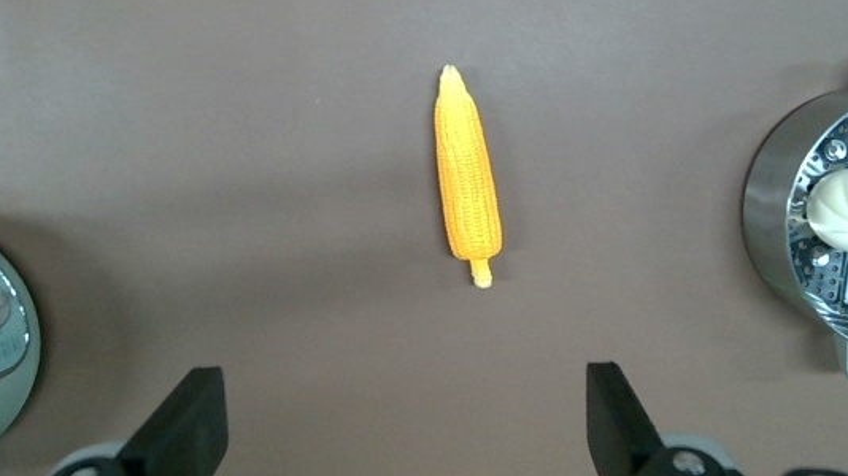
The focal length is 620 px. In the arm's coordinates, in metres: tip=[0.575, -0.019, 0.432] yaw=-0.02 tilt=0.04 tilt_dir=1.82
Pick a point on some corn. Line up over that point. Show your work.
Corn: at (464, 176)
Spot straight below the gripper: (438, 175)
Gap right in the image ~ 0.024 m
Gap up in the image ~ 0.003 m
Image right, in the arm's axes = (cos(yaw), sin(yaw)) = (cos(-0.02), sin(-0.02)) = (1.000, -0.020)
Image up, in the arm's axes = (-sin(yaw), cos(yaw)) = (0.020, 1.000)
Move = gap right * image right + gap up * image up = 0.024 * (1.000, -0.020) + 0.003 * (0.020, 1.000) = (0.024, 0.003) m
New position = tip + move = (0.575, -0.019) + (0.024, 0.003) = (0.599, -0.016) m
Distance to move = sqrt(0.024**2 + 0.003**2) = 0.024 m
Lined up to begin with (within 0.02 m)? 0.024 >= 0.02, so no
